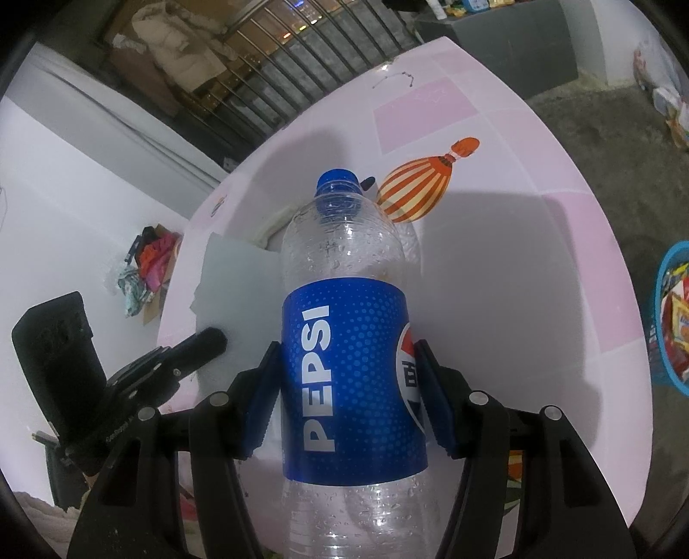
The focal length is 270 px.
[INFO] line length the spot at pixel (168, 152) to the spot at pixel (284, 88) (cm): 130
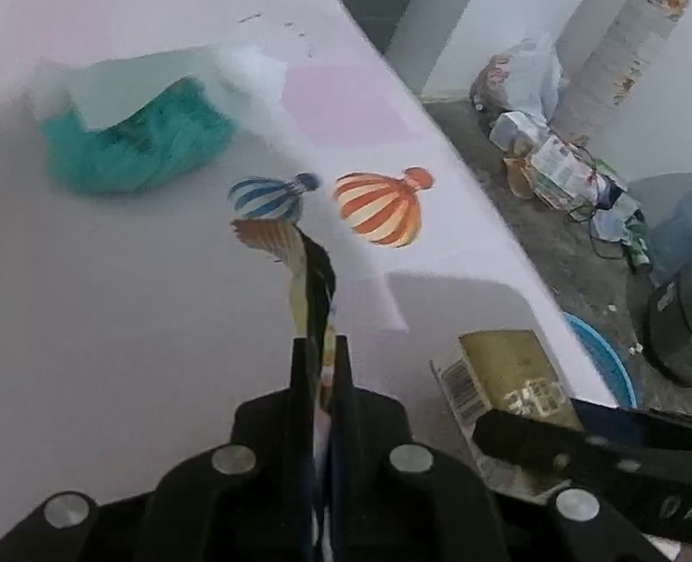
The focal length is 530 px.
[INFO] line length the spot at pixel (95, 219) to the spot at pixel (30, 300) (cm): 6
